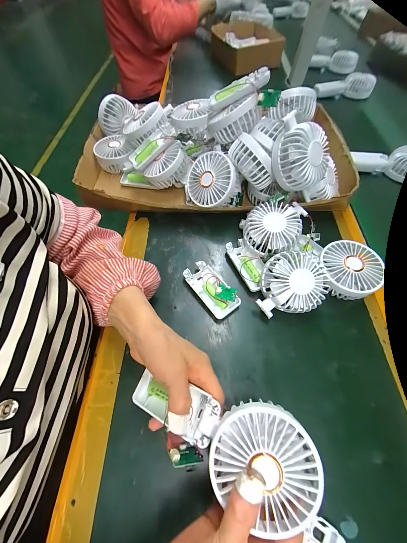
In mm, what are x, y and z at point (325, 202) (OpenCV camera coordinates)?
(210, -120, 373)

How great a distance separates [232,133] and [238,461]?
42.4cm

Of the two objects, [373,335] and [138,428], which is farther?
[373,335]

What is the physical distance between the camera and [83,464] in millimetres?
234

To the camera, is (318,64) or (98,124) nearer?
(98,124)

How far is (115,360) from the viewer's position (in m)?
0.28

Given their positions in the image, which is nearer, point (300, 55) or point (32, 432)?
point (32, 432)

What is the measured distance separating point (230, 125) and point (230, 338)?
12.84 inches

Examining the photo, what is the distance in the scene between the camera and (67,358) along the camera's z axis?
7.90 inches

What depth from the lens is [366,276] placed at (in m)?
0.30

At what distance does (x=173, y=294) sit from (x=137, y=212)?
0.18 metres

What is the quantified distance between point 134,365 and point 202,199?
0.921ft

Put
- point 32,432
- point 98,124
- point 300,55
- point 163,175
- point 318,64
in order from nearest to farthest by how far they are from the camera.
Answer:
1. point 32,432
2. point 163,175
3. point 98,124
4. point 300,55
5. point 318,64

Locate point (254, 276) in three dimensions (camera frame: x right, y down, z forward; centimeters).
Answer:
(7.9, 0.8, 33.5)

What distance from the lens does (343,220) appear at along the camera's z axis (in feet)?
1.44

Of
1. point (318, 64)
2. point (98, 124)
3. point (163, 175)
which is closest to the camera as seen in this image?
point (163, 175)

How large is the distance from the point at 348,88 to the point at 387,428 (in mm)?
893

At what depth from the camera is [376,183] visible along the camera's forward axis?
0.52m

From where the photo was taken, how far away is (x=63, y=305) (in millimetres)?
204

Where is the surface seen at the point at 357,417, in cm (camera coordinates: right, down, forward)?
(18.1, 17.2, 25.5)

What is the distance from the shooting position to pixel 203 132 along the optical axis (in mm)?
412

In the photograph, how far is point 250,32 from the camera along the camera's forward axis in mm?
738

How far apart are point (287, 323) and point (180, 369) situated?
0.613 feet
